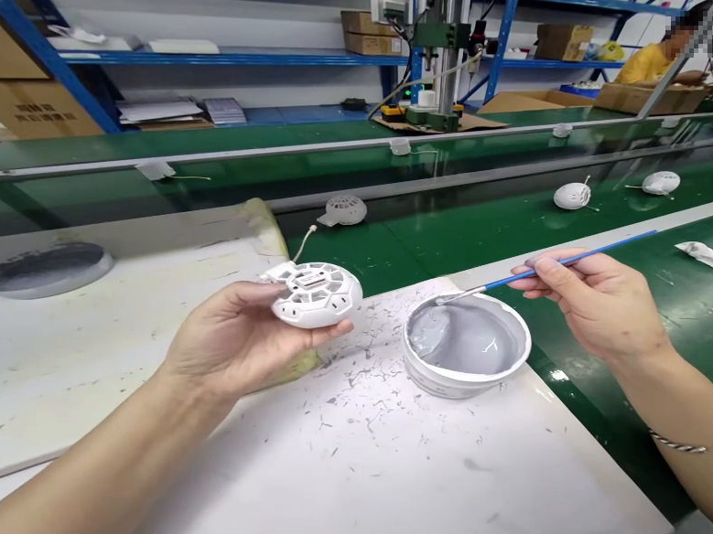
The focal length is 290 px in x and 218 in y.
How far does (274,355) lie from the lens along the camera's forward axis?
0.705 ft

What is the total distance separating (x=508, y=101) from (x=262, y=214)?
1.82 m

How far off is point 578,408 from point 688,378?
119 mm

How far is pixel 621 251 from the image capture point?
1.221 ft

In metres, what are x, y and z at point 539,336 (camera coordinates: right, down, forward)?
(0.206, 0.105, 0.285)

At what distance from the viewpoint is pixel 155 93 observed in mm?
2218

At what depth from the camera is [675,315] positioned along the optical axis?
27.6cm

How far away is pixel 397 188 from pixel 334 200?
0.617 ft

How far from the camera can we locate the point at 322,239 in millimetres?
507

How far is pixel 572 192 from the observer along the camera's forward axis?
0.46 metres

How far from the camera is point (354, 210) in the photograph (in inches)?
18.94

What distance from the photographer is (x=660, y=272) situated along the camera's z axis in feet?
1.09

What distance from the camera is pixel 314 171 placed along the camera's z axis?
6.624 feet

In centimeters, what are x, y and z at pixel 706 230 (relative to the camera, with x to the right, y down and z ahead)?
(63.1, -8.9, 38.7)

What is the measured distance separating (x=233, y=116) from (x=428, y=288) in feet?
7.58

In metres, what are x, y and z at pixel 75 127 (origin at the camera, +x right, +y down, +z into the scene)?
(-1.359, -0.930, 1.848)
